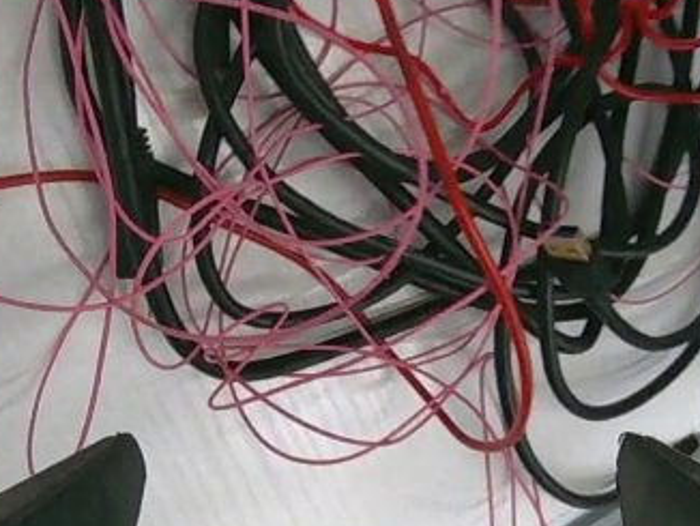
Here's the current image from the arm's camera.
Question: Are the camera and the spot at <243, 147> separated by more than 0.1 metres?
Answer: yes

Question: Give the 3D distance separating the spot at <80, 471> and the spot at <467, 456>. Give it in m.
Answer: 0.201 metres

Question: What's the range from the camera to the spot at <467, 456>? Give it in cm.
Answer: 30.2 centimetres

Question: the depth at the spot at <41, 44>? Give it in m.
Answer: 0.236 metres

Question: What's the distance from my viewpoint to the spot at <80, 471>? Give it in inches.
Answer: 4.8 inches

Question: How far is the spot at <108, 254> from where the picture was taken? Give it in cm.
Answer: 24.6 centimetres

